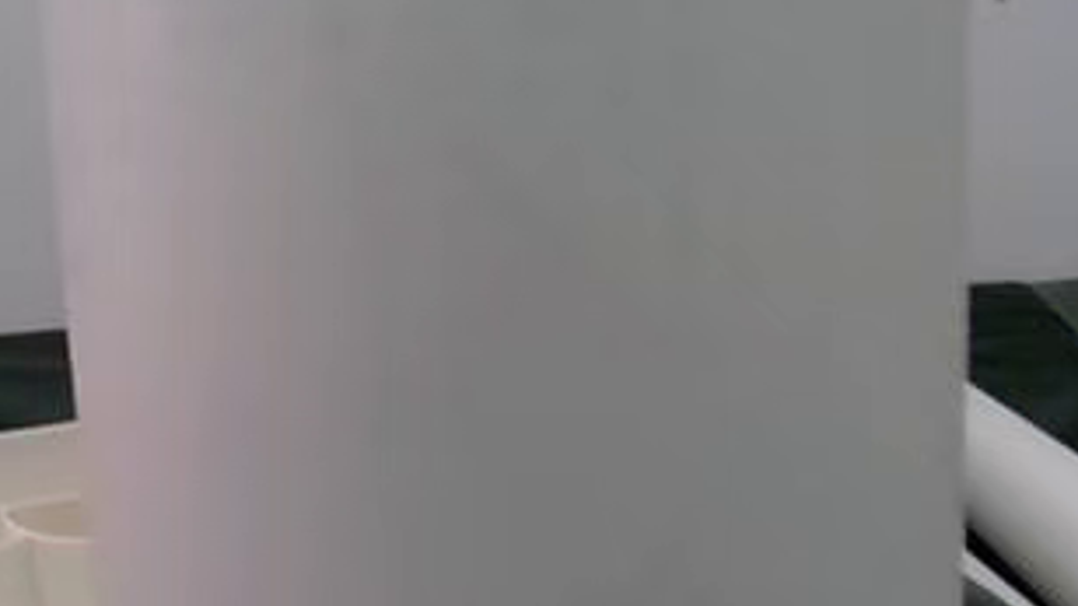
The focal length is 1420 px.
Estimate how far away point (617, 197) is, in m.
0.054
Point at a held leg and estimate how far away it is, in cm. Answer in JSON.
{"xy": [516, 565], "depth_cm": 5.4}
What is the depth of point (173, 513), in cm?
5.8
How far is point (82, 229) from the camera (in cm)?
6.1
